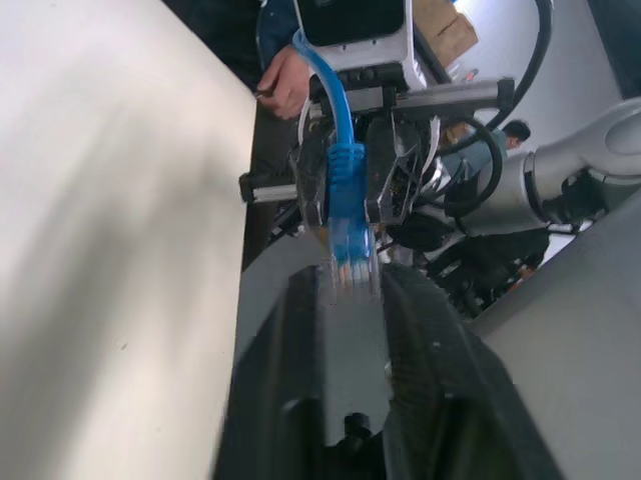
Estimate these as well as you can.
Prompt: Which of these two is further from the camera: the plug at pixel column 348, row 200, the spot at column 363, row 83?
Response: The spot at column 363, row 83

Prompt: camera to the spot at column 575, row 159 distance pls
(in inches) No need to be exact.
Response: 11 inches

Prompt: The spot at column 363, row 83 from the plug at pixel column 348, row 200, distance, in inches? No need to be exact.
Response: 4 inches

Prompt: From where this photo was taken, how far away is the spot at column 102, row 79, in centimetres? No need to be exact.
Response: 32 centimetres

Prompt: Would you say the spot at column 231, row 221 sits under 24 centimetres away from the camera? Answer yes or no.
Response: No

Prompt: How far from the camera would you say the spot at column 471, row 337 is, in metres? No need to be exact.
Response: 0.07 metres

